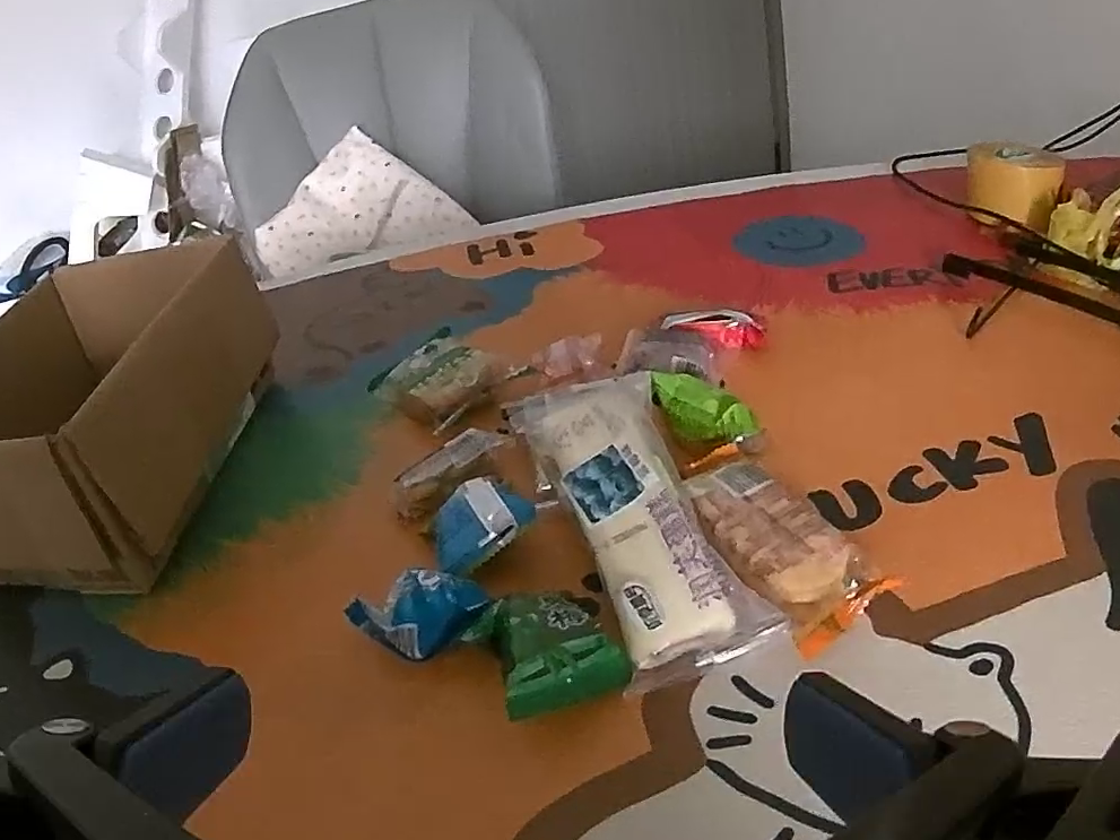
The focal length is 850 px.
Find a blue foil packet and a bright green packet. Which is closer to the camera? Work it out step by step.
Blue foil packet: pixel (423, 613), depth ≈ 31.0 cm
Bright green packet: pixel (697, 404), depth ≈ 37.8 cm
Comparison: 31.0 < 37.8
Closer: blue foil packet
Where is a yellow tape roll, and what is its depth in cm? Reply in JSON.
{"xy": [1014, 175], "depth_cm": 50.3}
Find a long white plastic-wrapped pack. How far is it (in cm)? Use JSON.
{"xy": [635, 520], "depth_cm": 31.1}
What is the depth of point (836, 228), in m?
0.570
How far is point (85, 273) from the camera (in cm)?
49.8
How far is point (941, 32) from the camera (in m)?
1.146
